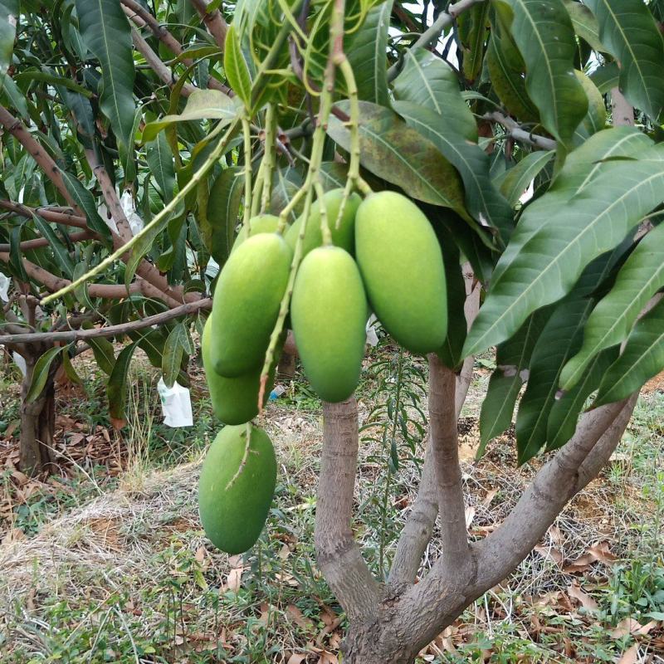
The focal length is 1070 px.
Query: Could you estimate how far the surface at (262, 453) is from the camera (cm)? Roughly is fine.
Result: ~96 cm.
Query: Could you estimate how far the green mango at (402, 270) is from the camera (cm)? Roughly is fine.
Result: ~79 cm.
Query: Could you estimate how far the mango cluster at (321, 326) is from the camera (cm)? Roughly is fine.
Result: ~78 cm.
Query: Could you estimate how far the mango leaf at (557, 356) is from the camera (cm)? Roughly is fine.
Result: ~90 cm.
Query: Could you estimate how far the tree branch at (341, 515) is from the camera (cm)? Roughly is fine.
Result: ~154 cm.
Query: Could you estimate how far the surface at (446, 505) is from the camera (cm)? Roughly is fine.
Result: ~148 cm.
